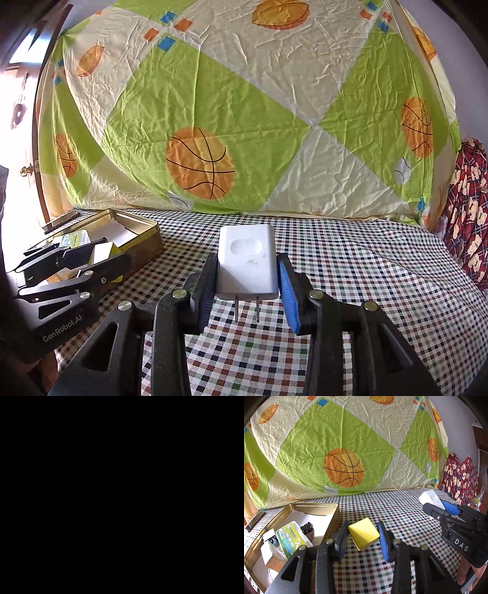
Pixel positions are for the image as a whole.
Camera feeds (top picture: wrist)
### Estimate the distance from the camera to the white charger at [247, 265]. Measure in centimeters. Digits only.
10.5

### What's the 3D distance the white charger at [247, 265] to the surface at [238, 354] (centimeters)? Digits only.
11.1

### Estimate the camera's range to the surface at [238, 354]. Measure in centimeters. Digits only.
13.9

